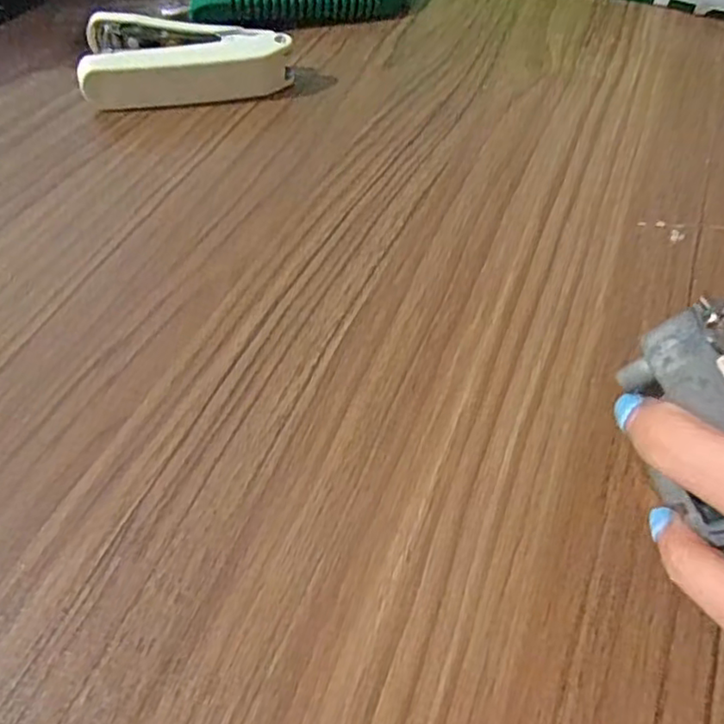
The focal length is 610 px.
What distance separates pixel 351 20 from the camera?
0.33 m

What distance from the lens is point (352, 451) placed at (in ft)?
0.58

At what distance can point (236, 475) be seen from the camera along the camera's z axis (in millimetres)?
169

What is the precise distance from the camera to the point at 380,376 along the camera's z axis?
0.19 meters

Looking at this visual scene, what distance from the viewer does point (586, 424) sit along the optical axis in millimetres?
186

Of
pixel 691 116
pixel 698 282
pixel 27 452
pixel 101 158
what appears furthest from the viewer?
pixel 691 116

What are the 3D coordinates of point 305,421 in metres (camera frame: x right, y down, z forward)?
(-0.017, 0.018, 0.181)

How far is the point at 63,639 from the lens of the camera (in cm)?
14.0

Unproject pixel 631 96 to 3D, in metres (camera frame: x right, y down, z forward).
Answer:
(0.133, -0.131, 0.305)

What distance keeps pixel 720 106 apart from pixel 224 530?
12.52 inches

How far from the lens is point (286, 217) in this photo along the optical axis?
235 mm

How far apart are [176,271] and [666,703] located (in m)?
0.19

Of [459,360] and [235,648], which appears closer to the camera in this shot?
[235,648]

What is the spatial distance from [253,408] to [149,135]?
0.15 m

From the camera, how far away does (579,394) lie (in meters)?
0.19

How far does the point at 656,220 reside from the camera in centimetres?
24.7

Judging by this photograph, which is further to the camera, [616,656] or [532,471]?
[532,471]

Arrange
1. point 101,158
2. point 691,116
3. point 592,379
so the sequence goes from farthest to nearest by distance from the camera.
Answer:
point 691,116 → point 101,158 → point 592,379

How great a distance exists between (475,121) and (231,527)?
0.22 m

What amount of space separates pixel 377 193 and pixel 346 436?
11.3 centimetres

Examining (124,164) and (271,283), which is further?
(124,164)

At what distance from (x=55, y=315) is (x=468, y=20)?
282 mm

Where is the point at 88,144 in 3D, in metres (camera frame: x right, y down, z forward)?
(-0.114, -0.091, 0.254)
